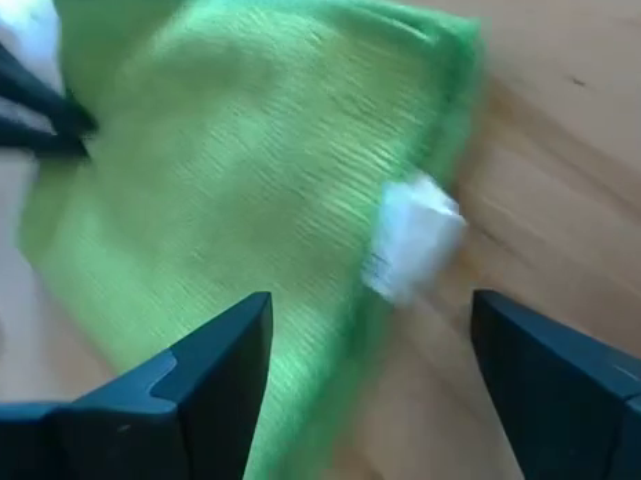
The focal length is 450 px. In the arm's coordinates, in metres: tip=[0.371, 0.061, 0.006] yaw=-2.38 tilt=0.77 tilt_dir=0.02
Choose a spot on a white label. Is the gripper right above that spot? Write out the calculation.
White label: at (416, 242)
Spot straight below the gripper: (402, 310)
Error right in the image: about 0.006 m
Error up in the image: about 0.018 m
Image right, in the arm's axes = (cos(yaw), sin(yaw)) = (cos(-2.38), sin(-2.38)) = (-0.724, -0.690)
Image up, in the arm's axes = (-sin(yaw), cos(yaw)) = (0.690, -0.724)
Move = error right * image right + error up * image up = 0.006 * (-0.724, -0.690) + 0.018 * (0.690, -0.724) = (0.008, -0.017) m
Goal = tip + move = (0.371, 0.061) + (0.008, -0.017) = (0.379, 0.044) m
Length of the move = sqrt(0.008^2 + (-0.017)^2) = 0.019 m
Lined up (within 0.02 m)? 0.019 < 0.02, so yes
